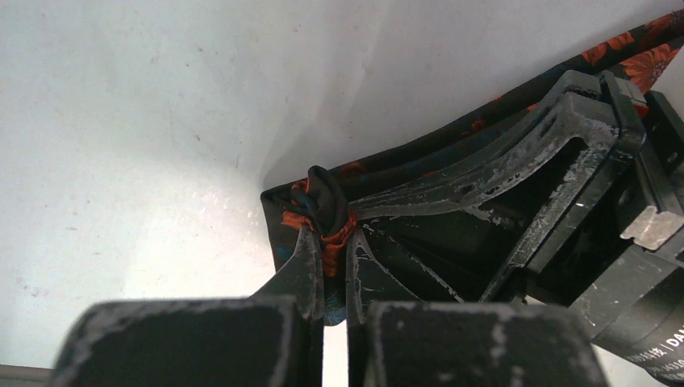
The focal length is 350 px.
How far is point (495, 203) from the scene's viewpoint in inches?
4.24

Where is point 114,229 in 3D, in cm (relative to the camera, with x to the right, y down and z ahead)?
(-10.5, 1.6, 15.7)

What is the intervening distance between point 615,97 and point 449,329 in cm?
10.4

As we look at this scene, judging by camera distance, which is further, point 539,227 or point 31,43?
point 31,43

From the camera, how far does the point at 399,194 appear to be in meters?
0.15

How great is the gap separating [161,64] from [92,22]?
26 mm

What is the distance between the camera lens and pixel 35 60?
0.13 meters

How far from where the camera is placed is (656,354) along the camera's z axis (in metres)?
0.10

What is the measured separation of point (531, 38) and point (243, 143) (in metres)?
0.15

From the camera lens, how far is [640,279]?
0.275 feet

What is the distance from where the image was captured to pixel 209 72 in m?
0.14

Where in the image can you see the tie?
[323, 212]

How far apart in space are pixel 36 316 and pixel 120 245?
0.05 metres

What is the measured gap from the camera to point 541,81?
184mm

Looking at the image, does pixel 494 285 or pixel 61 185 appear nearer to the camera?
pixel 494 285

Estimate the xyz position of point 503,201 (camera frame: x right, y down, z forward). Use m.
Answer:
(0.049, 0.002, 0.107)

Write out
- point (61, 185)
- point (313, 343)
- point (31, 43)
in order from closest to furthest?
point (313, 343)
point (31, 43)
point (61, 185)

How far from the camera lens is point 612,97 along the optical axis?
0.10m
